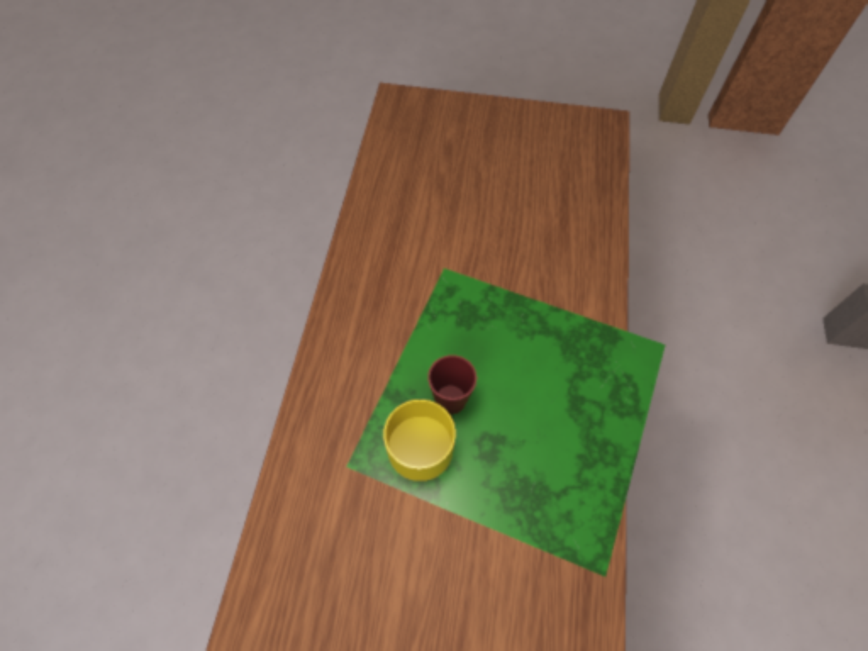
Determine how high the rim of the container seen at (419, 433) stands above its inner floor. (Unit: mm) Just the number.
63
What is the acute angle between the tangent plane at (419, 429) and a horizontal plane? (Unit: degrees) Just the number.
0
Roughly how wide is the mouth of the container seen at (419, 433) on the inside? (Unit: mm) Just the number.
96
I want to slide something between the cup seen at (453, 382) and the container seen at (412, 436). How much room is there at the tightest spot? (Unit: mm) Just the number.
8
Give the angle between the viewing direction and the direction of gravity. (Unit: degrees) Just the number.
29
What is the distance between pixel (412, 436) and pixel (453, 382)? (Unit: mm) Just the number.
106
